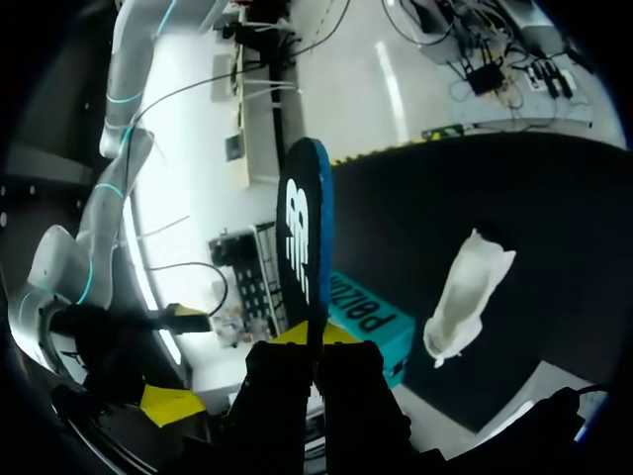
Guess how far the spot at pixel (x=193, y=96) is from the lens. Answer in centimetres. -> approx. 213.7 cm
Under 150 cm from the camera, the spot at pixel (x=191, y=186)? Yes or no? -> no
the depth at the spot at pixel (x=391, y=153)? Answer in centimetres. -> approx. 43.7 cm
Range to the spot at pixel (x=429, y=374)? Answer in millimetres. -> approx. 434 mm
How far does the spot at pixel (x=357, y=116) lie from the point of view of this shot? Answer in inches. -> approx. 58.7 in
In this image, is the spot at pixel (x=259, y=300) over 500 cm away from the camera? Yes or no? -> no
